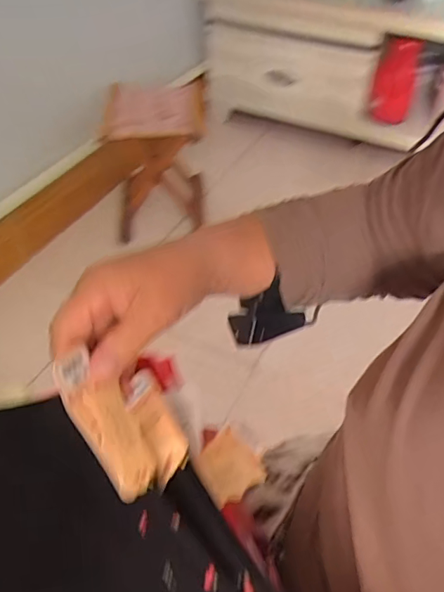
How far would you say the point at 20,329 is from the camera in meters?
1.08

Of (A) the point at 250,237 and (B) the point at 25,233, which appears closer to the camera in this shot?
(A) the point at 250,237

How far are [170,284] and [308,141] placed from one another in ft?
4.97

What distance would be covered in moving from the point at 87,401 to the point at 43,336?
0.88m

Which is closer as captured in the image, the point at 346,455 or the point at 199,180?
the point at 346,455

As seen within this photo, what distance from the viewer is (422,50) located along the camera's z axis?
5.120ft

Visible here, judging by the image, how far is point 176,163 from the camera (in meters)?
1.38

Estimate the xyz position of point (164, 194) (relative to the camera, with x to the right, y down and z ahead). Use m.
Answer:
(-0.162, -0.284, 1.320)

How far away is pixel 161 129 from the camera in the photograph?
3.816ft

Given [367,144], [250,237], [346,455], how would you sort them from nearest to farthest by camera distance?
[346,455] → [250,237] → [367,144]

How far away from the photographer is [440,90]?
1493 millimetres

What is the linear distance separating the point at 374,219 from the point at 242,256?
0.11 metres

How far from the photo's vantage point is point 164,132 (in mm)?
1157

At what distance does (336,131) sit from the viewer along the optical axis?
1651 mm

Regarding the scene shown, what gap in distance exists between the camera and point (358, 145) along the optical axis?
1.66 meters

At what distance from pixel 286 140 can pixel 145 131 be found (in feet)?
2.27

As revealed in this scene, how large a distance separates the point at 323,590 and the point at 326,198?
0.30m

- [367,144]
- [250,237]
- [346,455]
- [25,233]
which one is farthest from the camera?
[367,144]

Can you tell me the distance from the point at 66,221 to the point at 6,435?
1213 millimetres

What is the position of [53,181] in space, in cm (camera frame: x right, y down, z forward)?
(-44.6, -30.3, 124.9)

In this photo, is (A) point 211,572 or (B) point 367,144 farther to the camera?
(B) point 367,144

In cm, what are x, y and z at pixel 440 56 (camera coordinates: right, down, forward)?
(75.0, -82.0, 161.5)

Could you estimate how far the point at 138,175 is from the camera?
1393 mm
